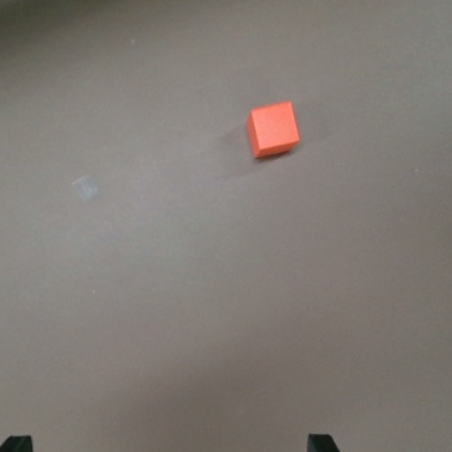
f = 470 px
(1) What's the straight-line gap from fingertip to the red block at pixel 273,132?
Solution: 45cm
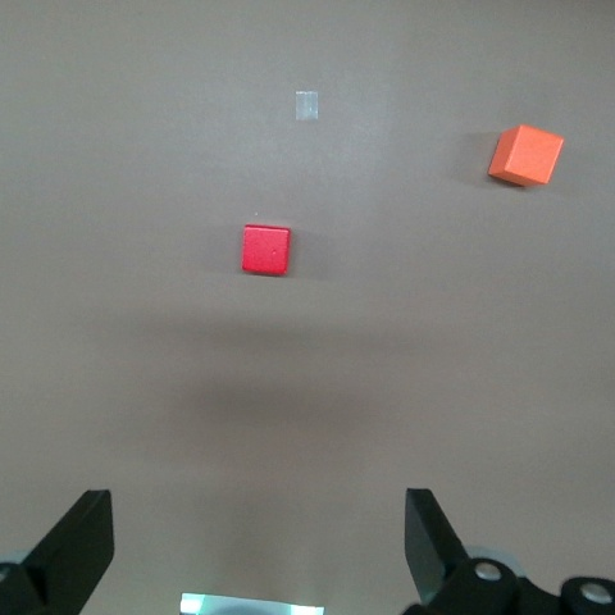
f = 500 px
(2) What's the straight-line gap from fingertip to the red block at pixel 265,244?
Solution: 40cm
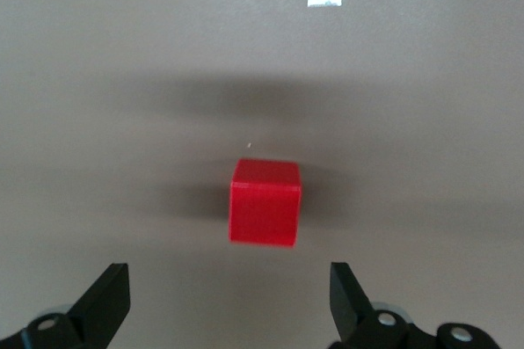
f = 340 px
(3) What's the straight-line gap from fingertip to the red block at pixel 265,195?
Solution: 8cm
